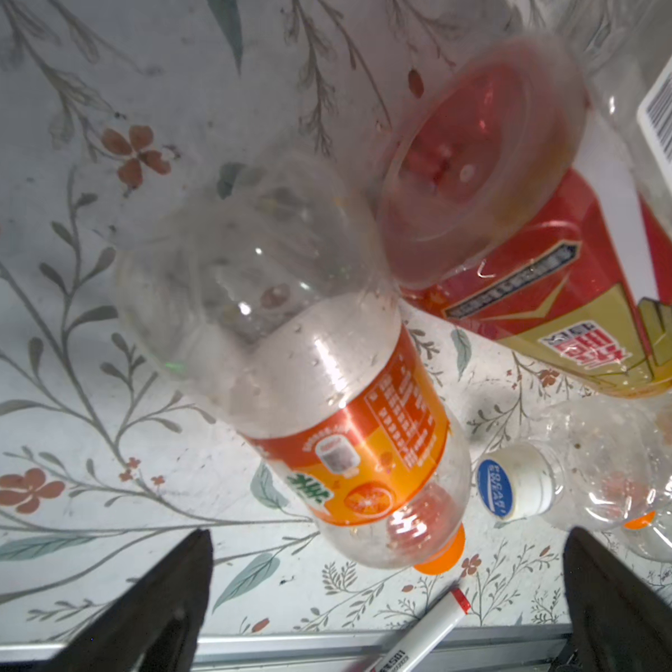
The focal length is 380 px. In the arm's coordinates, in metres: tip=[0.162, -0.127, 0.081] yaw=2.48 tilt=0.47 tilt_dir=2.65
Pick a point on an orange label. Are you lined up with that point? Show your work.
Orange label: pixel (362, 444)
Spot straight below the gripper: (357, 507)
Gap right in the image ≈ 0.001 m
Gap up in the image ≈ 0.021 m
Image right, in the arm's axes = (cos(yaw), sin(yaw)) = (cos(2.48), sin(2.48)) = (-0.789, 0.614)
Image up, in the arm's axes = (-sin(yaw), cos(yaw)) = (-0.614, -0.789)
Move = gap right · image right + gap up · image up = 0.001 · (-0.789, 0.614) + 0.021 · (-0.614, -0.789) = (-0.014, -0.016) m
Target = tip + move = (0.162, -0.127) + (-0.014, -0.016) = (0.148, -0.143) m
Length of the move = √((-0.014)² + (-0.016)²) = 0.021 m
Lined up (within 0.02 m)? 0.021 ≥ 0.02, so no
